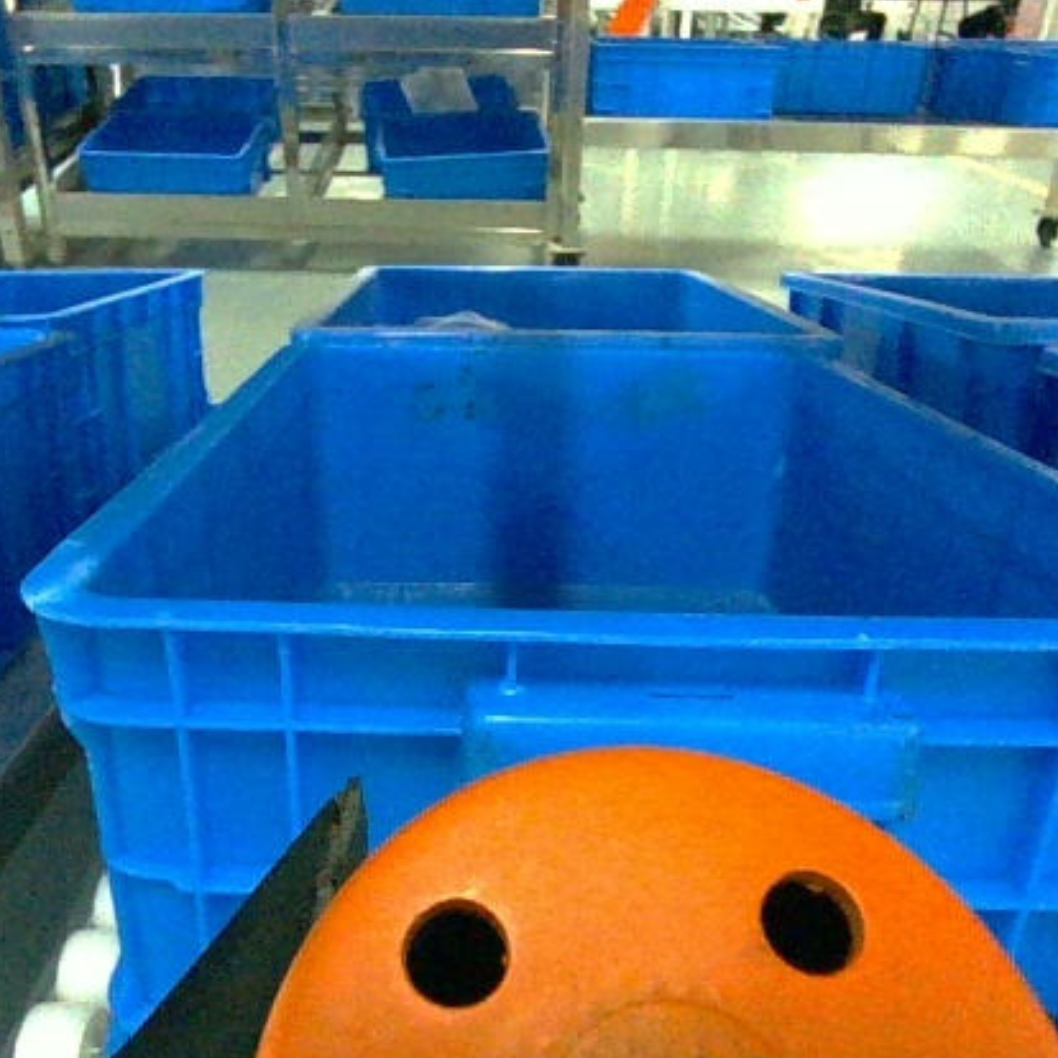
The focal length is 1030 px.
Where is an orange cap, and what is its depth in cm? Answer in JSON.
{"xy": [665, 1008], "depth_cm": 6.4}
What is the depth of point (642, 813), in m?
0.069
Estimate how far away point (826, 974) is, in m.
0.065
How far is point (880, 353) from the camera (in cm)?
83.2
